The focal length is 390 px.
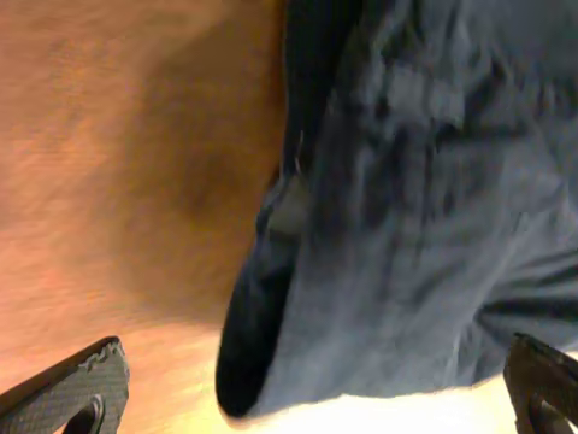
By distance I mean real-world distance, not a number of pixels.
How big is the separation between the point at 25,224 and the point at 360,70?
0.396ft

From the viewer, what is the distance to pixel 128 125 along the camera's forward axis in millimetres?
124

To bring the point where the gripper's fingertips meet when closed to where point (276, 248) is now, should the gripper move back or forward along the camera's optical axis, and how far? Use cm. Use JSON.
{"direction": "forward", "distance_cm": 5.2}

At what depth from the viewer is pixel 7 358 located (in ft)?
0.419

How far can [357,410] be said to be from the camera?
0.652 feet

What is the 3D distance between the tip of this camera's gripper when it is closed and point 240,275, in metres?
0.061

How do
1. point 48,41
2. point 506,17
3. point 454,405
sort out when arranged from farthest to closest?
point 454,405 → point 506,17 → point 48,41

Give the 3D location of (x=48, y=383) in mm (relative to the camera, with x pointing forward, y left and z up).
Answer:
(73, 43, -30)

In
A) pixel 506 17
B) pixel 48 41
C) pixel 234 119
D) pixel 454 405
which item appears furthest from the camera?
pixel 454 405

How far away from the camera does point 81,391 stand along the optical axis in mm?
81

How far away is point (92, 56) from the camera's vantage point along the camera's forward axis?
0.116 m

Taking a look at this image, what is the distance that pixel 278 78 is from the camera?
0.139m

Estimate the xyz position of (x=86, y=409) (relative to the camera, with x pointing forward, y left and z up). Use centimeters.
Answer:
(8.4, 4.2, -4.0)

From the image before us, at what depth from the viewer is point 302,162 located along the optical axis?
0.477ft

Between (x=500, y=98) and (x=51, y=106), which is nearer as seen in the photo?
(x=51, y=106)

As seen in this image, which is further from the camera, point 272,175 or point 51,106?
point 272,175

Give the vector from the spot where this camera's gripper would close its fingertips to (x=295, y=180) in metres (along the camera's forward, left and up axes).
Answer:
(0.051, 0.004, 0.047)

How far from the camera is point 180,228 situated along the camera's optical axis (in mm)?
139

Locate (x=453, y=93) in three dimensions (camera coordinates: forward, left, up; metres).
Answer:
(0.166, -0.072, 0.054)

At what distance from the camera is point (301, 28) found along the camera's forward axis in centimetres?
13.6

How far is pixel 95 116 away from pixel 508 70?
6.97 inches

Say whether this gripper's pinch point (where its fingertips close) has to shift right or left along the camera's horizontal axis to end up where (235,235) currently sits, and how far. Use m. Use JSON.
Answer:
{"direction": "left", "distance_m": 0.026}

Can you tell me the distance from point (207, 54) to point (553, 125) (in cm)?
17.8

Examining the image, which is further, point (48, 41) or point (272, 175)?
point (272, 175)

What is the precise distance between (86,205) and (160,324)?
50 millimetres
